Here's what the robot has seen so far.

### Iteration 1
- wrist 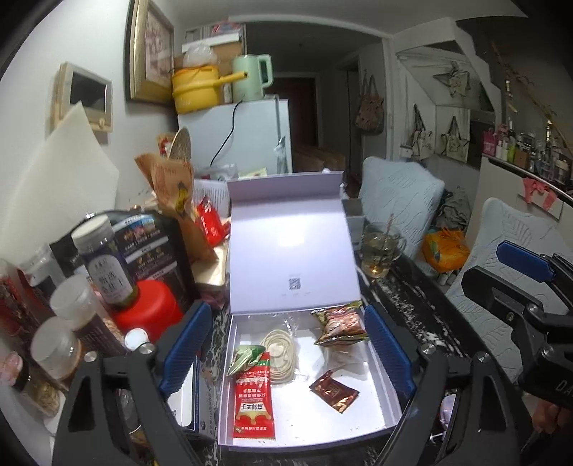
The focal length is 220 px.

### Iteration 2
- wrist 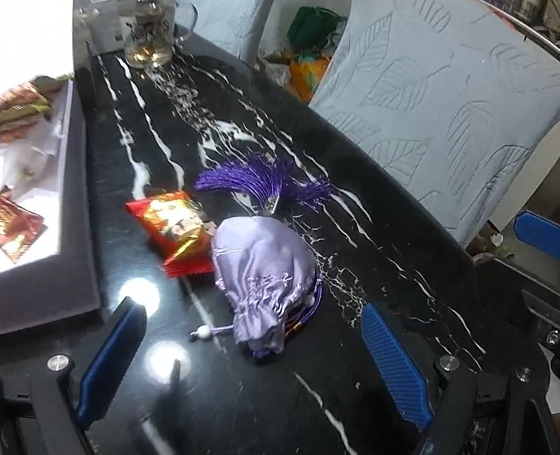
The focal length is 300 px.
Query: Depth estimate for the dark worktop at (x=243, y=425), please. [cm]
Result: 13.0
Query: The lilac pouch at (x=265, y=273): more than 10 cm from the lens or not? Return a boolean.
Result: True
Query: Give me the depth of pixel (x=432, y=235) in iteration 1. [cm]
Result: 130.1
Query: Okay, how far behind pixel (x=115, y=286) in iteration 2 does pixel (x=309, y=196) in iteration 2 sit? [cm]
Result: 7.3
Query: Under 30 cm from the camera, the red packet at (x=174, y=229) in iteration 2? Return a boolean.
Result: True
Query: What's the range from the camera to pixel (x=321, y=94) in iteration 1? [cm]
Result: 310.7
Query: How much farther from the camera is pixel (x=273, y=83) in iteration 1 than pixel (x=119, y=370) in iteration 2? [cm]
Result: 290.8
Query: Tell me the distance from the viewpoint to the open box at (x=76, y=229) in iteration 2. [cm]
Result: 14.9
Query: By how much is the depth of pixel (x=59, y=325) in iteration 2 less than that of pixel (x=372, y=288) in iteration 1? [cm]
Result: 31.9
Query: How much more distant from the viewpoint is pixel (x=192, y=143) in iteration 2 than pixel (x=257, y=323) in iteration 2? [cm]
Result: 12.1
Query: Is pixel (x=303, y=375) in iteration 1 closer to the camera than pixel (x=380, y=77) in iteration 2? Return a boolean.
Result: True
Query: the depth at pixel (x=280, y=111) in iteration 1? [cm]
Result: 87.1
